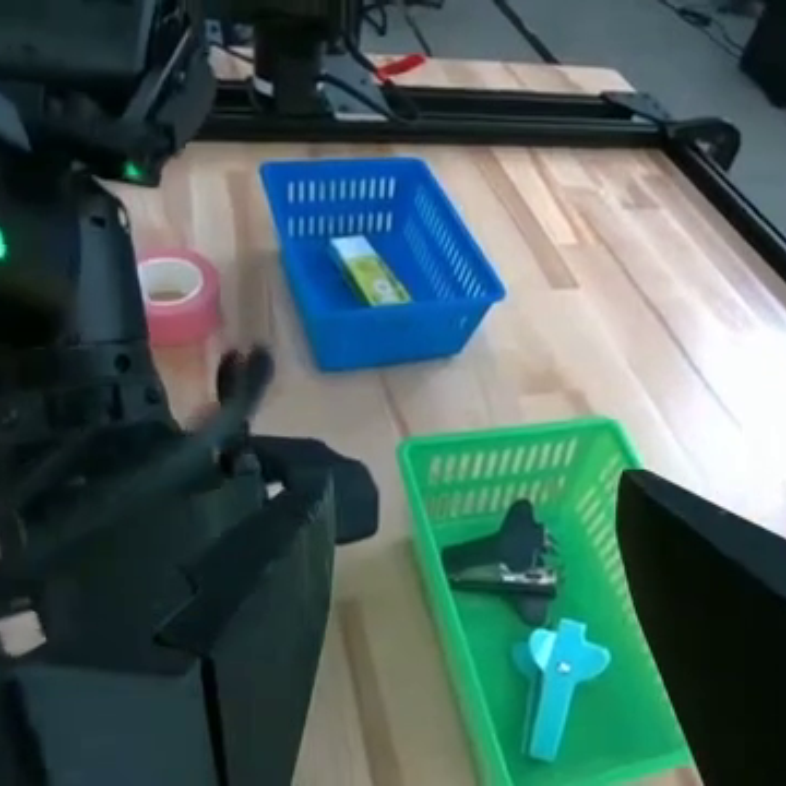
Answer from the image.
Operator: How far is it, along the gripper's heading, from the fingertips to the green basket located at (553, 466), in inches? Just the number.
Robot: 9
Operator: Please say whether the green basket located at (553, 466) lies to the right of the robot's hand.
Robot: yes
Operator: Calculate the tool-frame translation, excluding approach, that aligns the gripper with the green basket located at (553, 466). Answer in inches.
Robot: 2 to the right; 4 down
